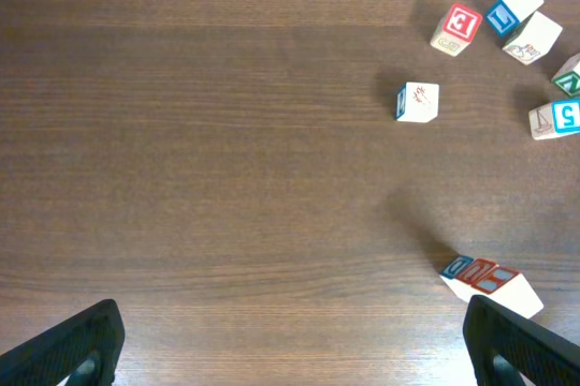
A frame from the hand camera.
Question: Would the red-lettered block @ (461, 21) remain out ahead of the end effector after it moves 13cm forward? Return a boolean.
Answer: true

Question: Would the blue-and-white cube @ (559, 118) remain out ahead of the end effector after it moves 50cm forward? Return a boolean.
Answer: false

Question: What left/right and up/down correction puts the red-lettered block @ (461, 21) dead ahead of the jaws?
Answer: right: 15.5cm; up: 7.5cm

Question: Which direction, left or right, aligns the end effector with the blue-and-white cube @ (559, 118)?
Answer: right

